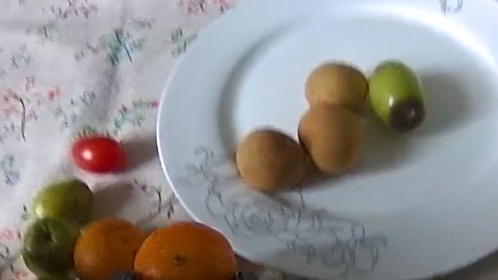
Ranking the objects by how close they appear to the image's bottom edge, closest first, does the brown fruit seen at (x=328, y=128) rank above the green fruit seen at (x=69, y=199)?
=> no
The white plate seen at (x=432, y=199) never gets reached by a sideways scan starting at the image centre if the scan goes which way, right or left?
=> left
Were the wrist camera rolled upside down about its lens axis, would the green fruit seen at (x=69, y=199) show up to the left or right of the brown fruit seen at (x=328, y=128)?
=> right
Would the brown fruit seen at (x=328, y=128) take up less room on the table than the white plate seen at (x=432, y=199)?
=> yes
